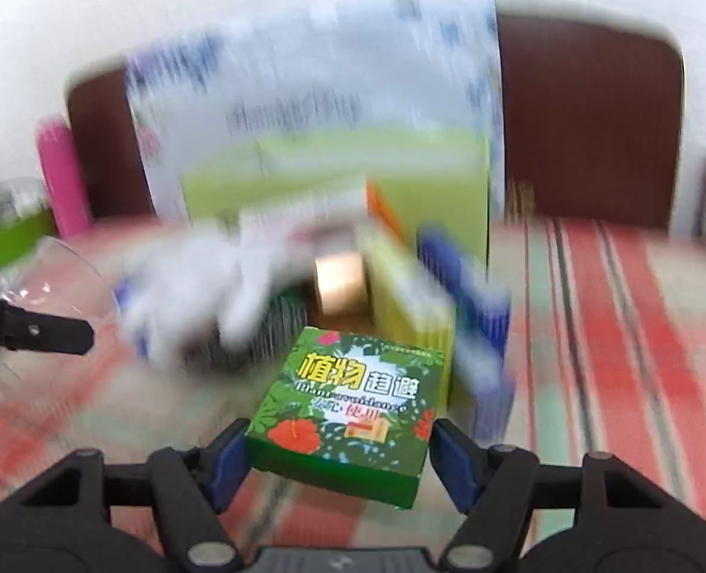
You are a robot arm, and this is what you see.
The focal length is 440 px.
### does pixel (366, 515) sit closer to the lens than pixel (274, 94) does
Yes or no?
Yes

### How distant is pixel (547, 235) from pixel (71, 386)? Round it.
44 cm

### In terms of distance to the camera, which is greater: pixel (250, 142) or pixel (433, 492)?
Pixel (250, 142)

### Pixel (547, 235) farther than pixel (71, 386) by? Round it.
13 cm

### Pixel (316, 59) is how far from the camera? Round it.
45 cm

### Calculate the distance from pixel (366, 515) to pixel (274, 94). Round it.
46 cm

### Measure the straight-line distance from pixel (316, 59) to pixel (433, 492). Round it.
45 cm

